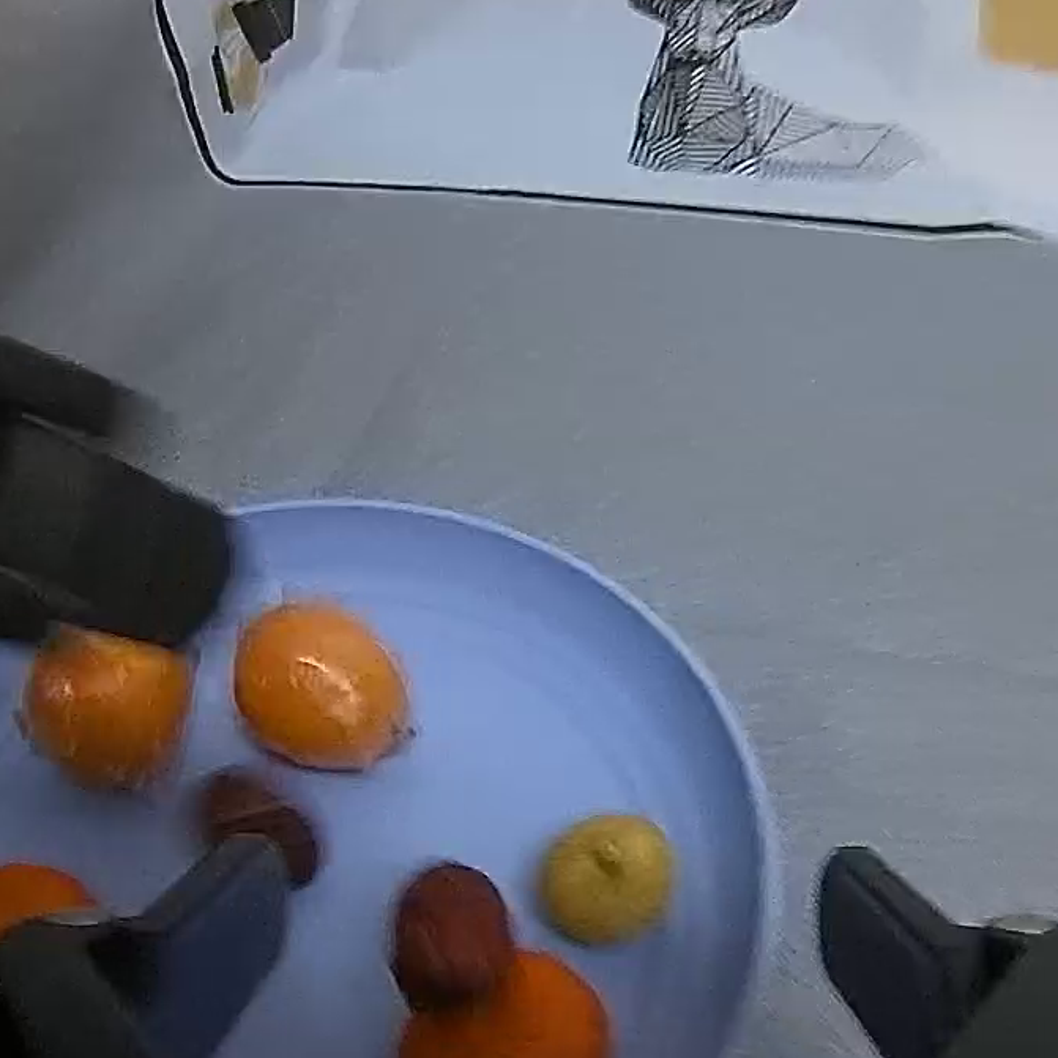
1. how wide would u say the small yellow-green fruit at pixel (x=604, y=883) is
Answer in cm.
2.6
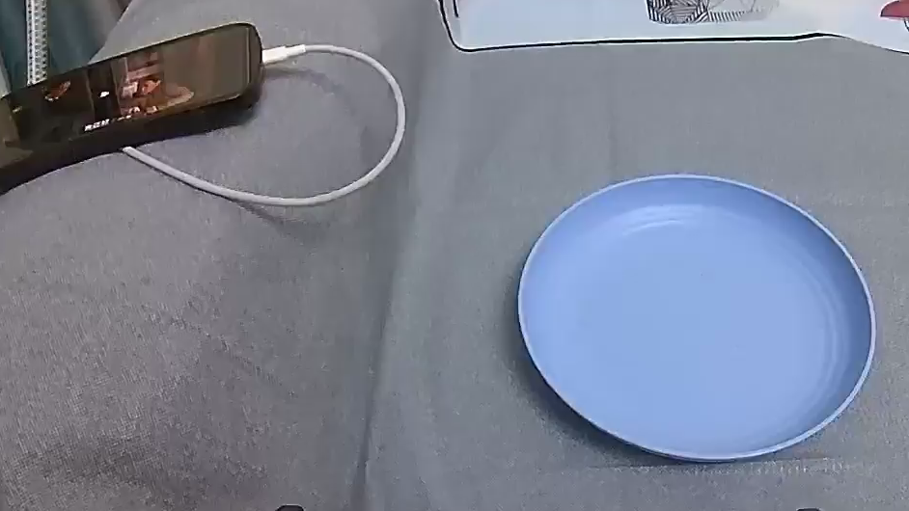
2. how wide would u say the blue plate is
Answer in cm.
20.0
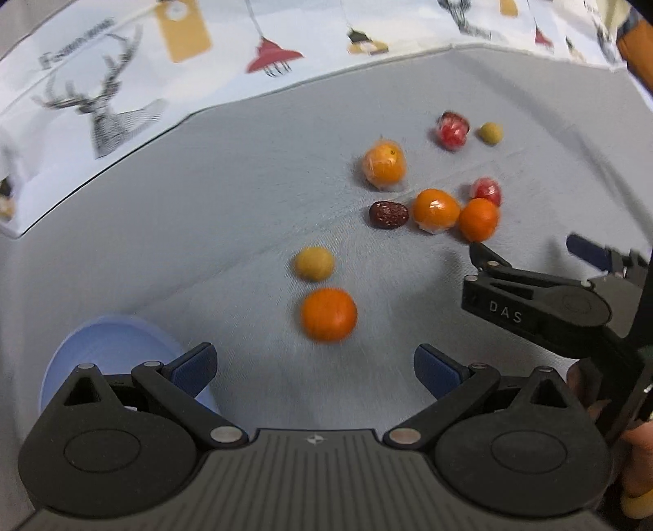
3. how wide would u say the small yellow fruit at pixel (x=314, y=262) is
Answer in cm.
3.0
